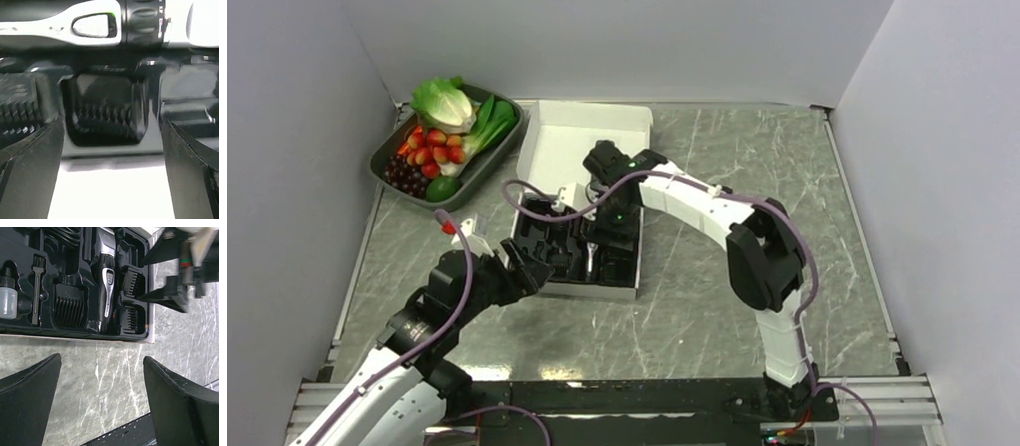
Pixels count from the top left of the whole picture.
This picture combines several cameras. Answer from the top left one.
Distance from the fingertips to the hair clipper near (103, 19): 2.5 inches.
